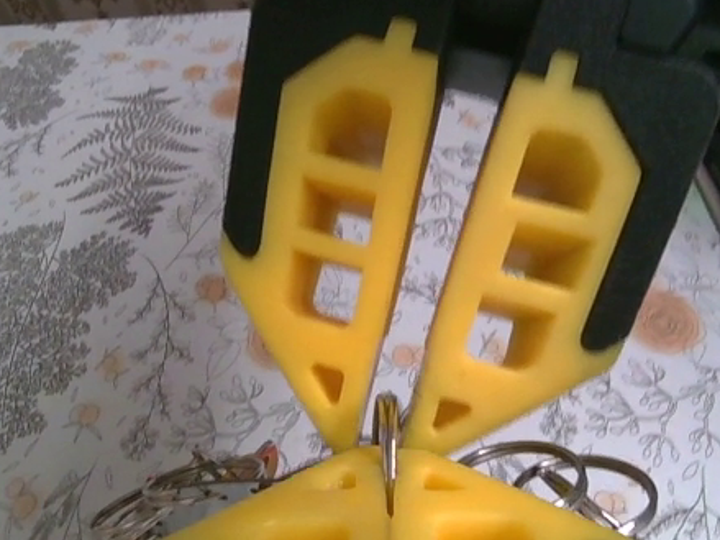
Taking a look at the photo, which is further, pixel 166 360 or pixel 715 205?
pixel 715 205

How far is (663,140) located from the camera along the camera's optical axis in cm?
8.2

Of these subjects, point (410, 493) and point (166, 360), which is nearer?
point (410, 493)

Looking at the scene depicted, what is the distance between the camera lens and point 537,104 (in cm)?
8.3

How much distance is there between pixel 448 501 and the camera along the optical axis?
7.4cm

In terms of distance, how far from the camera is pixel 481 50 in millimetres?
111

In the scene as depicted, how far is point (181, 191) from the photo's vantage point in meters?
0.424

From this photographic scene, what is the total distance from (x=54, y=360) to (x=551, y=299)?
1.066ft

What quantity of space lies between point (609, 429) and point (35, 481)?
27.2 cm

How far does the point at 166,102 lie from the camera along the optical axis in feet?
1.597

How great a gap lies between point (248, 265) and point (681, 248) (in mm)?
338

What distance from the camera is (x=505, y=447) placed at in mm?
277

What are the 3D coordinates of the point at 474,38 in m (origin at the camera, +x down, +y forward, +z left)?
(-0.040, 0.108, -0.020)

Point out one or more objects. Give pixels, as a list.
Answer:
- thin metal ring (386, 429)

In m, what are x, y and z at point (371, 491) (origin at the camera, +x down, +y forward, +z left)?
(0.027, 0.078, -0.001)

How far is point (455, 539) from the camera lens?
73 mm

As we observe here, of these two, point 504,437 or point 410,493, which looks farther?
point 504,437
